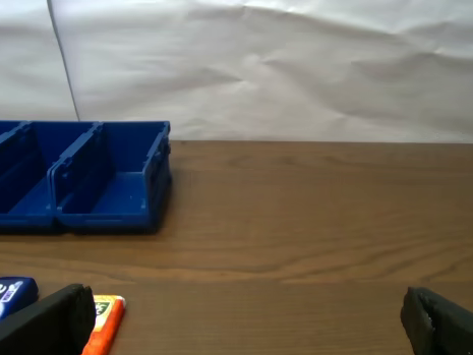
Where along the depth axis is the blue pack located at (7, 293), counting from the camera? No need to be exact. Tell me briefly.
Depth: 11 inches.

Lateral shift needed to align the end effector with the blue pack located at (7, 293)? No need to be exact. Tell me briefly.
Should be 8 inches to the left.

Along the gripper's own up/down axis, how far is the blue pack located at (7, 293) from the gripper's pointing line? No need to be exact. Tell me briefly.
Nudge it 5 inches down.

